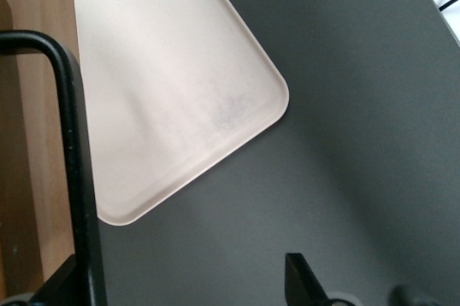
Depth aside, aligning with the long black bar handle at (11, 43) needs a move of 7.0 cm left and 9.8 cm up.
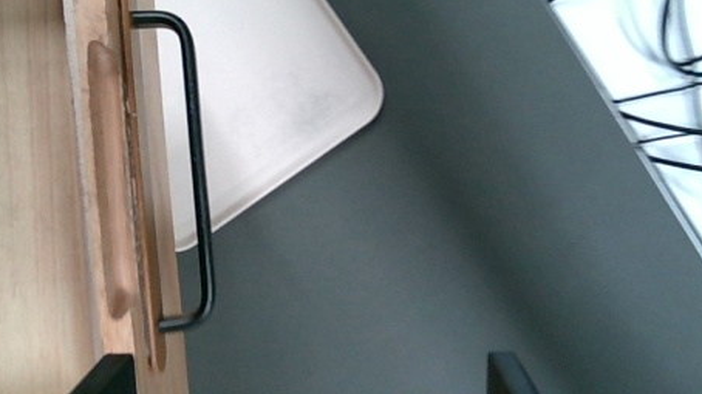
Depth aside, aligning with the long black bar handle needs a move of 9.4 cm left and 10.6 cm up.
